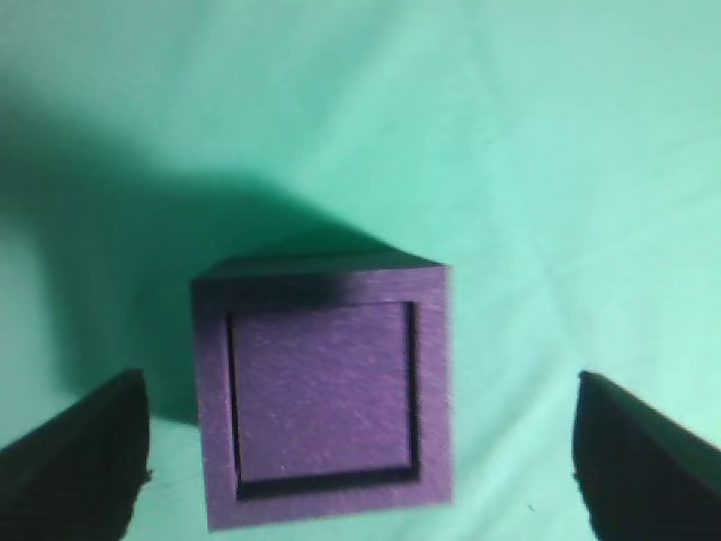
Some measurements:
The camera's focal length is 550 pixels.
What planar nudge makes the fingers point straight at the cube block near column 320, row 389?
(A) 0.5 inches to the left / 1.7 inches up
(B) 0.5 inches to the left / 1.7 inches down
B

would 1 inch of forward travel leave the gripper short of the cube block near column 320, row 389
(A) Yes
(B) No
A

